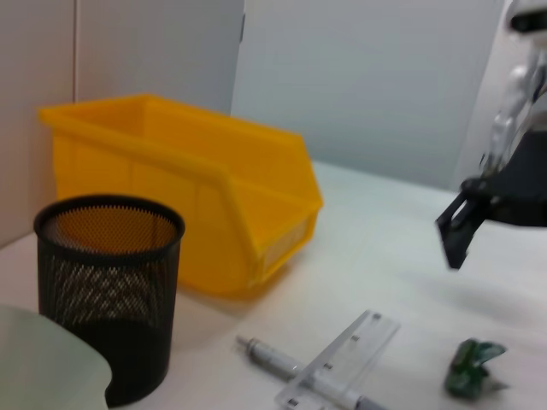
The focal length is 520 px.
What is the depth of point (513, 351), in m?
0.423
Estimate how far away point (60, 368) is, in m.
0.268
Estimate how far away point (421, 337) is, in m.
0.421
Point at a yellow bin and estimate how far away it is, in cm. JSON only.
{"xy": [160, 166], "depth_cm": 40.1}
